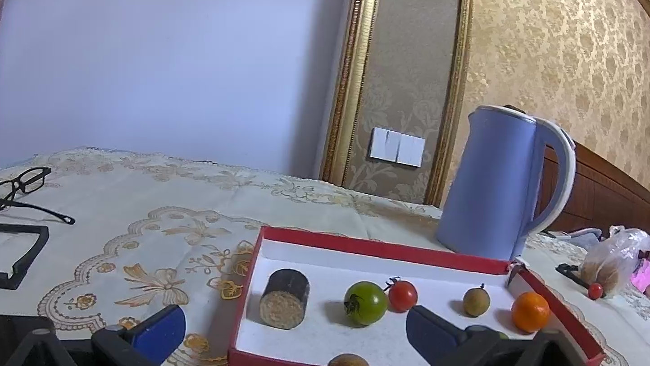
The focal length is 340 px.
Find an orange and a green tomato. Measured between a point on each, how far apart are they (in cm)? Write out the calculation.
Orange: at (529, 310), depth ≈ 26.6 cm
Green tomato: at (364, 302), depth ≈ 24.9 cm
Difference in the image plane ≈ 18.1 cm
Depth difference = 26.6 - 24.9 = 1.7 cm
Total distance = sqrt(difference in the image plane^2 + depth difference^2) = sqrt(18.1^2 + 1.7^2) = 18.2 cm
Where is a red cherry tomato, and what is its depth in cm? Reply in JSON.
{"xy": [402, 294], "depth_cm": 28.3}
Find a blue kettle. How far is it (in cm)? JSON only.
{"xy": [487, 216], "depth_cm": 43.2}
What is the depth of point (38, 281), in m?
0.224
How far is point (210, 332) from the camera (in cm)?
22.4
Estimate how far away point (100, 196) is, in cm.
43.1
